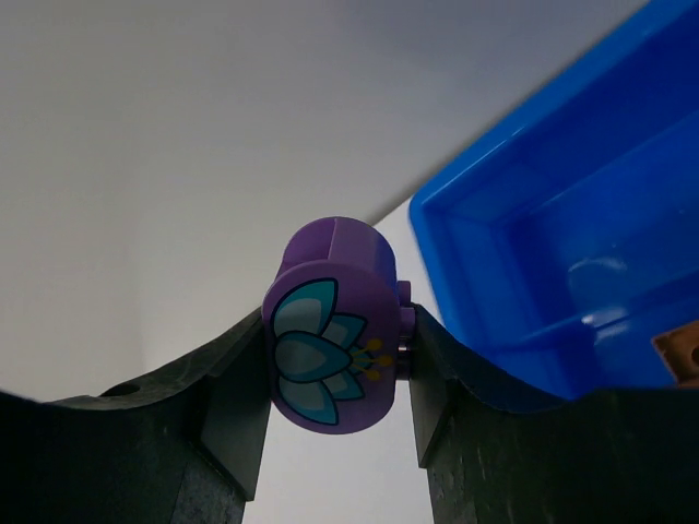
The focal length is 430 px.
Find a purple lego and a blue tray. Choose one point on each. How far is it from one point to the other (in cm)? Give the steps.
Purple lego: pixel (339, 316), depth ≈ 11.5 cm
Blue tray: pixel (557, 231), depth ≈ 25.5 cm
Gap across the image ≈ 12.8 cm
Depth gap = 25.5 - 11.5 = 14.0 cm
Distance = sqrt(gap across the image^2 + depth gap^2) = sqrt(12.8^2 + 14.0^2) = 19.0 cm
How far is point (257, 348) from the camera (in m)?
0.114
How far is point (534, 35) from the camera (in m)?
0.245
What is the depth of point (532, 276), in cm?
26.3
